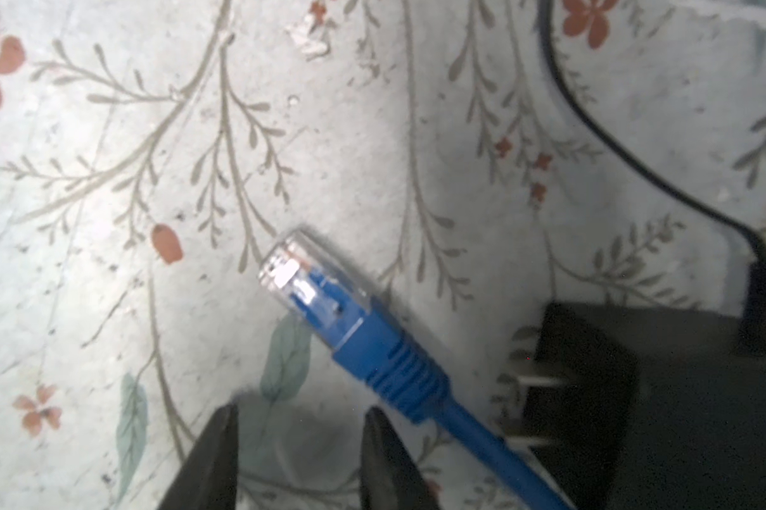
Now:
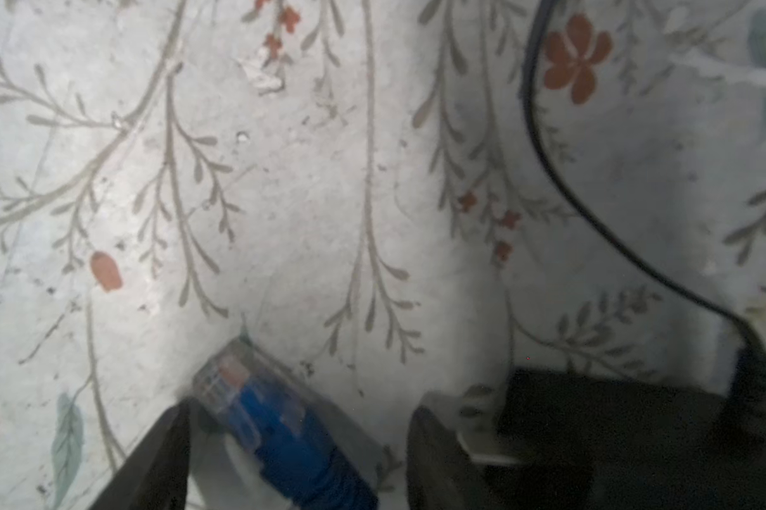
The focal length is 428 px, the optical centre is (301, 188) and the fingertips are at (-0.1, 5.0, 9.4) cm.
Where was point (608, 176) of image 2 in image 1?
[627, 114]
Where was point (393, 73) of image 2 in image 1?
[429, 30]
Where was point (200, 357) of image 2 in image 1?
[261, 323]
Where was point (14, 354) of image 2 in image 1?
[77, 337]
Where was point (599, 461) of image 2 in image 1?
[643, 361]
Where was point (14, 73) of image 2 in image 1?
[75, 54]
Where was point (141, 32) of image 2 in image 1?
[195, 7]
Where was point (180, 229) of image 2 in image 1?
[237, 195]
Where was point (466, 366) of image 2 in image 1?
[513, 309]
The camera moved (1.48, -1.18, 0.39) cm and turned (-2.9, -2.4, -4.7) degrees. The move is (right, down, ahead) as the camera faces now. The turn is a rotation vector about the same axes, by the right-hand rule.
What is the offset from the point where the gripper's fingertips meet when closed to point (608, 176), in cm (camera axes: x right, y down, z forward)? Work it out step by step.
Same point in image 1: (627, 114)
Lens distortion: small
Without the rotation = (627, 114) rotated by (2.9, 2.4, 4.7) degrees = (665, 118)
Disparity in y = 118 - 176 = -58 px
Pixels from centre = 118 - 188 = -70 px
Depth = (focal length * move down - pixels from centre * move ahead) / disparity = (428 * (-1.18) - (-70) * 0.39) / (-58) = (-505.04 - (-27.3)) / (-58) = -477.74 / (-58) = 8.2 cm
Right of the camera = (x - centre x) * depth / focal length = (608 - 301) * 8.2 / 428 = 5.9 cm
Down from the camera = (y - centre y) * depth / focal length = (176 - 188) * 8.2 / 428 = -0.2 cm
Offset = (right, down, depth) - fingertips = (5.9, -0.2, 8.2) - (-0.1, 5.0, 9.4) = (6.0, -5.2, -1.2) cm
Would closing now pinch that exact spot? no
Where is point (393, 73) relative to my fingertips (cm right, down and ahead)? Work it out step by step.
Same point in image 1: (429, 30)
Lens distortion: small
Without the rotation = (429, 30) rotated by (2.9, 2.4, 4.7) degrees = (465, 15)
Disparity in x = 465 - 393 = 72 px
Pixels from centre = 465 - 301 = 164 px
Depth = (focal length * move right - pixels from centre * move ahead) / disparity = (428 * 1.48 - 164 * 0.39) / 72 = (633.44 - 63.96) / 72 = 569.48 / 72 = 7.9 cm
Right of the camera = (x - centre x) * depth / focal length = (393 - 301) * 7.9 / 428 = 1.7 cm
Down from the camera = (y - centre y) * depth / focal length = (73 - 188) * 7.9 / 428 = -2.1 cm
Offset = (right, down, depth) - fingertips = (1.7, -2.1, 7.9) - (-0.1, 5.0, 9.4) = (1.8, -7.1, -1.5) cm
Would closing now pinch that exact spot? no
